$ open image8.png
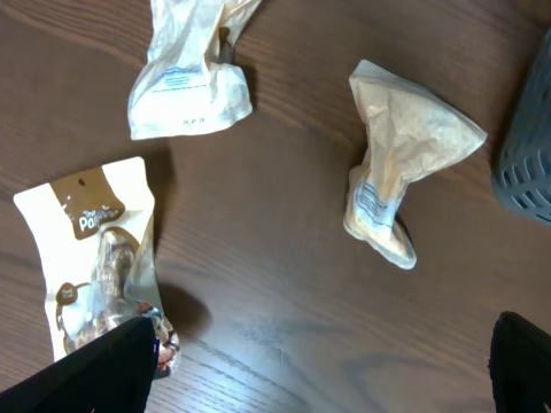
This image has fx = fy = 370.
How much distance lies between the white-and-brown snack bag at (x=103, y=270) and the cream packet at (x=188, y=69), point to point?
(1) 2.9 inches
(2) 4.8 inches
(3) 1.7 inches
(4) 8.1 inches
(4)
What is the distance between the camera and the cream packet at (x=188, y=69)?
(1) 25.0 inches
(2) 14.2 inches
(2)
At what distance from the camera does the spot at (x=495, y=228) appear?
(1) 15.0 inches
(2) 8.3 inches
(1)
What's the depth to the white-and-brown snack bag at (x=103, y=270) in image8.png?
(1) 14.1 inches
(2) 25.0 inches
(1)
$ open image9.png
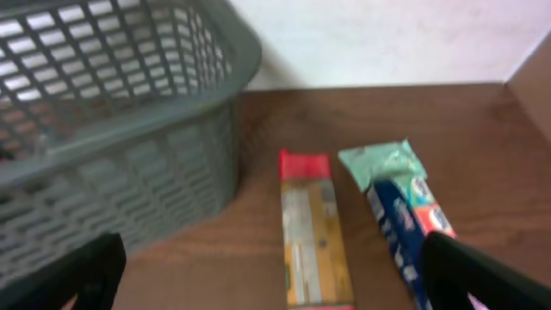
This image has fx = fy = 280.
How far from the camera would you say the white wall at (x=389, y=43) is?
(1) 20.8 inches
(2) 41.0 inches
(1)
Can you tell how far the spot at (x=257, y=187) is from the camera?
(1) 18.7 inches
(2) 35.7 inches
(1)
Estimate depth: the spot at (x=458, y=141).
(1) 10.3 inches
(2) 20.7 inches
(2)
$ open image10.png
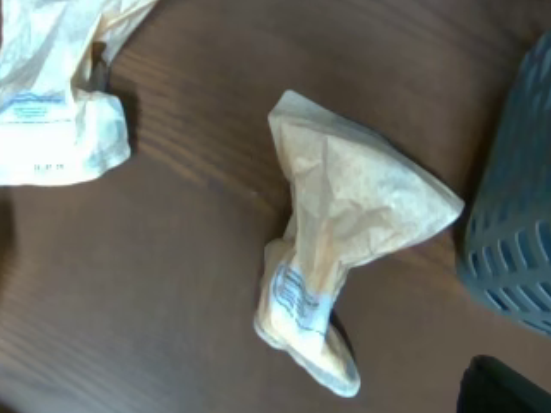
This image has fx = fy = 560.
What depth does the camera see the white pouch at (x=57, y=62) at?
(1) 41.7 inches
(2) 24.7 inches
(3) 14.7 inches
(3)
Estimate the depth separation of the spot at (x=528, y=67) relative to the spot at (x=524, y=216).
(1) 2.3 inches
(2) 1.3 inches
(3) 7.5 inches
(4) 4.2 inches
(4)
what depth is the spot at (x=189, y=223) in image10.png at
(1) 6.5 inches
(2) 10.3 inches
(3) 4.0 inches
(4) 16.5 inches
(4)
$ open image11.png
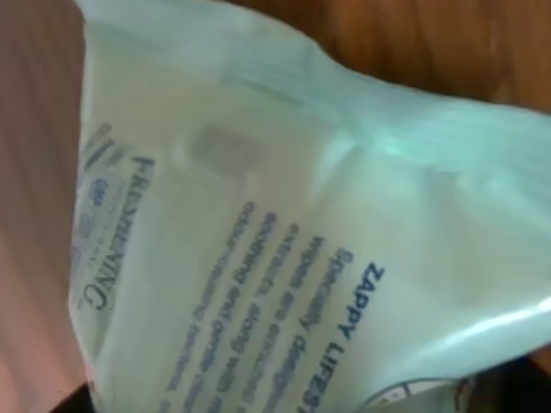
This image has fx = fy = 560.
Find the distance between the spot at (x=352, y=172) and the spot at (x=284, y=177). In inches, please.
0.3 inches.
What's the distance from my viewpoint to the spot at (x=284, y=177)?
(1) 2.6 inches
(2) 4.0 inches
(1)
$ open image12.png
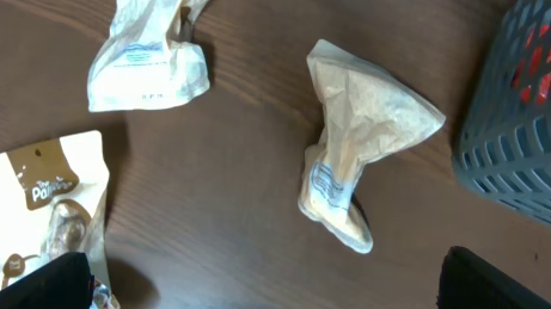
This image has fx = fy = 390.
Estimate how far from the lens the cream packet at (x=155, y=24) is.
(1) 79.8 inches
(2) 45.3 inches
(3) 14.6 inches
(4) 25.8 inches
(3)
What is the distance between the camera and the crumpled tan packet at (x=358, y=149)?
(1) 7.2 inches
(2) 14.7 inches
(2)
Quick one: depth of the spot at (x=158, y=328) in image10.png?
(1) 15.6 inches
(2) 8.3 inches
(1)
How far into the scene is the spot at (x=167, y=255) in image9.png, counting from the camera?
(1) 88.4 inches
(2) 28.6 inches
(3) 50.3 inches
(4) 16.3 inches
(4)
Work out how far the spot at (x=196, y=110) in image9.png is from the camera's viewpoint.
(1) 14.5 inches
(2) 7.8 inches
(2)
